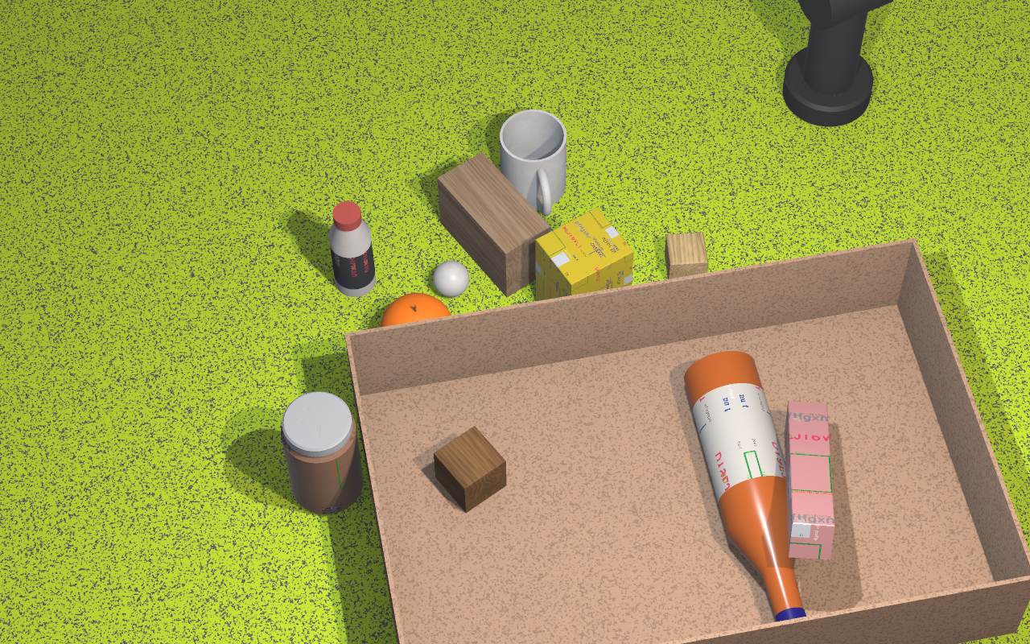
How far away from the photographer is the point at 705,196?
2.406 m

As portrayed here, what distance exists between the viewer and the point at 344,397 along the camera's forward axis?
2266mm

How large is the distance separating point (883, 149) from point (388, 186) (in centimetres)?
56.5

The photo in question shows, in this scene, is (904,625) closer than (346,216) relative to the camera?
Yes

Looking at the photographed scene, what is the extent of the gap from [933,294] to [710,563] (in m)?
0.358

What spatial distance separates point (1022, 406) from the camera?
2249 mm

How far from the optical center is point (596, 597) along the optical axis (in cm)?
213.0

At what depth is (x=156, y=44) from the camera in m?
2.538

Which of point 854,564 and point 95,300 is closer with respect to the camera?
point 854,564

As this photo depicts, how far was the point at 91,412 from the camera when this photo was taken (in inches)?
88.94

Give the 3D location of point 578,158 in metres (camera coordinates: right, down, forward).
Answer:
(0.072, -0.187, 2.438)

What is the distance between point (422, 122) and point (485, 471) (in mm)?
501

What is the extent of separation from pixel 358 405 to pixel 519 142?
0.432m

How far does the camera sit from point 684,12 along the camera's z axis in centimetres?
255.6

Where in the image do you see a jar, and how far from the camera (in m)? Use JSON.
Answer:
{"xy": [322, 452], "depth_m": 2.084}

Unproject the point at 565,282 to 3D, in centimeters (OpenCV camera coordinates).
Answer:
(5.2, -4.1, 220.9)

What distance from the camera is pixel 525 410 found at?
88.60 inches

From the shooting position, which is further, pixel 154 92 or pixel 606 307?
pixel 154 92
